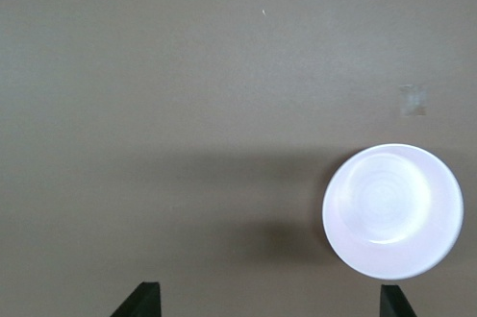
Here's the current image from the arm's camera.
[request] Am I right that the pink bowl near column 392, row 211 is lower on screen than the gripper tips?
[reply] No.
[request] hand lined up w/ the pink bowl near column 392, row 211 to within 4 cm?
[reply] No
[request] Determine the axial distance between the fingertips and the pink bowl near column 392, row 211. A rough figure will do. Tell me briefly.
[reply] 20 cm in the pointing direction.
